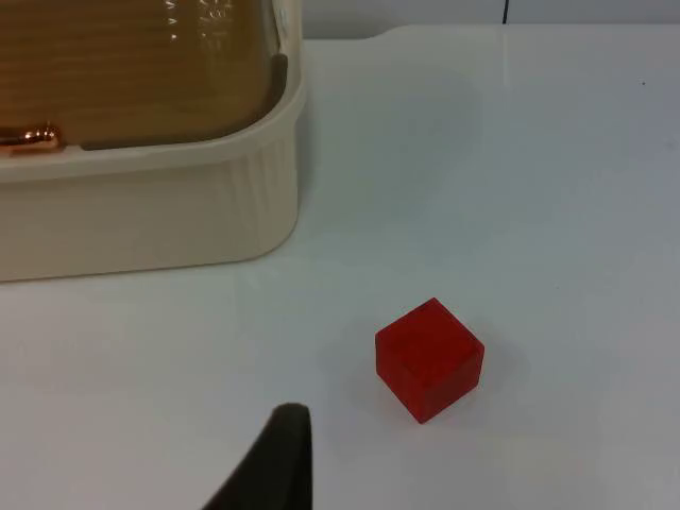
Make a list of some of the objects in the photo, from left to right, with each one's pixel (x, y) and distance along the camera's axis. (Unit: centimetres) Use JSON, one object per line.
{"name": "beige plastic container", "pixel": [74, 210], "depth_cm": 45.4}
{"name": "red cube", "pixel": [429, 360], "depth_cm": 39.0}

